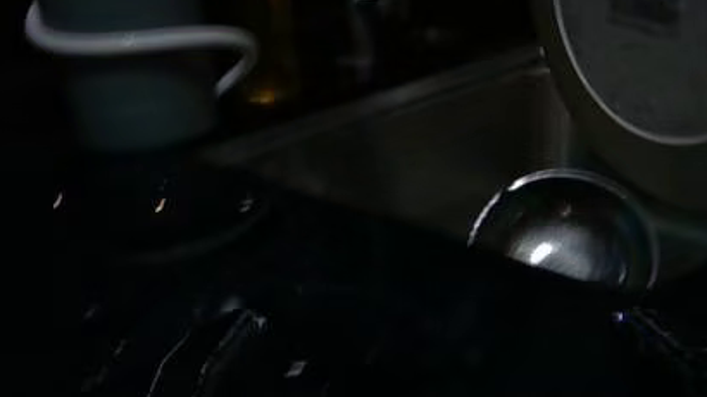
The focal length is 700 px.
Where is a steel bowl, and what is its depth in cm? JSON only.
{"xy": [568, 230], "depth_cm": 66.3}
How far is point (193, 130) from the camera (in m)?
0.533
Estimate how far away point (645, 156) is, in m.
0.328
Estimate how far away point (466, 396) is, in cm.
23.1
